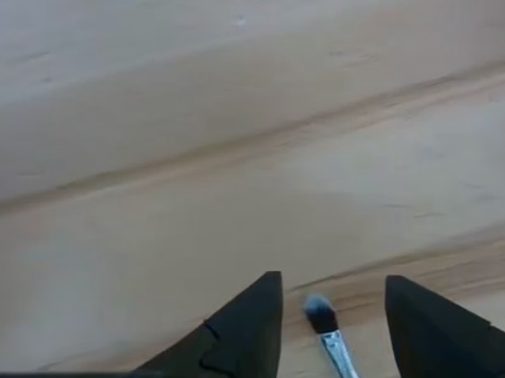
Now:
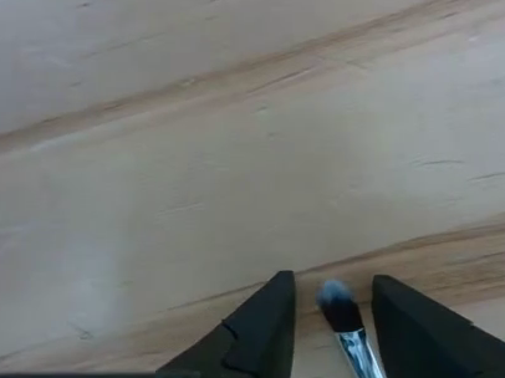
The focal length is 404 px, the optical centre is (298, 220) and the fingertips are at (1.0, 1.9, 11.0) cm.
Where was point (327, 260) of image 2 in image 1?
[309, 279]
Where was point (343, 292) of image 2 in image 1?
[324, 302]
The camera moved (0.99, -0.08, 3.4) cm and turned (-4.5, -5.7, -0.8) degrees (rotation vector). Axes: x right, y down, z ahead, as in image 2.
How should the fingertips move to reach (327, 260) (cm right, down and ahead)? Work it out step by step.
In image 1: (309, 279)
Lens distortion: small
Without the rotation = (309, 279) rotated by (4.5, 5.7, 0.8) degrees = (349, 248)
Shift in x = 349 − 327 = 22 px
Pixels from centre = 349 − 298 = 51 px
Depth = (focal length × move right − pixels from centre × move ahead) ÷ shift = (404 × 0.99 − 51 × 3.4) ÷ 22 = (399.96 − 173.4) ÷ 22 = 226.56 ÷ 22 = 10.3 cm
Right of the camera = (x − centre x) × depth ÷ focal length = (327 − 298) × 10.3 ÷ 404 = 0.7 cm
Down from the camera = (y − centre y) × depth ÷ focal length = (260 − 220) × 10.3 ÷ 404 = 1.0 cm
Offset = (right, down, depth) − fingertips = (0.7, 1.0, 10.3) − (1.0, 1.9, 11.0) = (-0.3, -0.9, -0.7) cm
Would closing now pinch that exact spot? maybe
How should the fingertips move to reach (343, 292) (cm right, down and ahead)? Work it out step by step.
In image 1: (324, 302)
Lens distortion: small
Without the rotation = (324, 302) rotated by (4.5, 5.7, 0.8) degrees = (363, 271)
Shift in y = 271 − 292 = -21 px
Pixels from centre = 271 − 220 = 51 px
Depth = (focal length × move down − pixels from centre × move ahead) ÷ shift = (404 × (-0.08) − 51 × 3.4) ÷ (-21) = (-32.32 − 173.4) ÷ (-21) = -205.72 ÷ (-21) = 9.8 cm
Right of the camera = (x − centre x) × depth ÷ focal length = (343 − 298) × 9.8 ÷ 404 = 1.1 cm
Down from the camera = (y − centre y) × depth ÷ focal length = (292 − 220) × 9.8 ÷ 404 = 1.7 cm
Offset = (right, down, depth) − fingertips = (1.1, 1.7, 9.8) − (1.0, 1.9, 11.0) = (0.1, -0.2, -1.2) cm
Would closing now pinch that exact spot? yes
